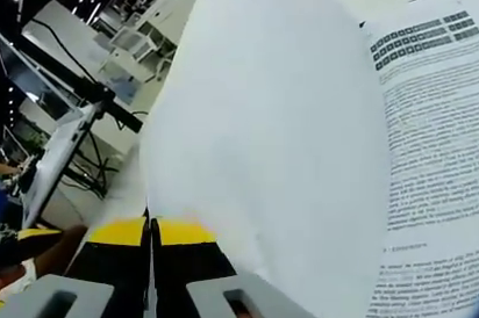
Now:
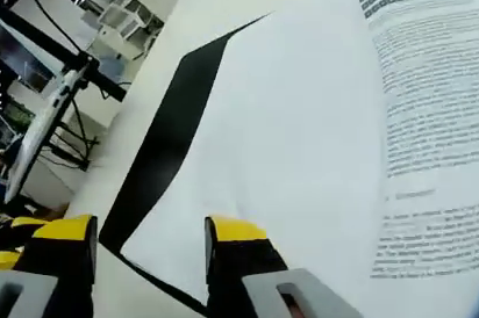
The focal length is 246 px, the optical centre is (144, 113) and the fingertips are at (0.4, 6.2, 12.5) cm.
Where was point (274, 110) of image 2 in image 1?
[283, 150]
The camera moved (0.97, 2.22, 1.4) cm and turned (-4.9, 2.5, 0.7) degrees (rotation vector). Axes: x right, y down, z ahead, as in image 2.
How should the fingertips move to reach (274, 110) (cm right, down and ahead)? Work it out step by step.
Same point in image 1: (283, 150)
Lens distortion: too large to triangulate
Depth ≈ 17.8 cm
Right of the camera ≈ 10.4 cm
Down from the camera ≈ -0.2 cm
Offset = (right, down, depth) - fingertips = (10.4, -0.2, 17.8) - (0.4, 6.2, 12.5) = (10.0, -6.4, 5.3) cm
Between the fingers? no
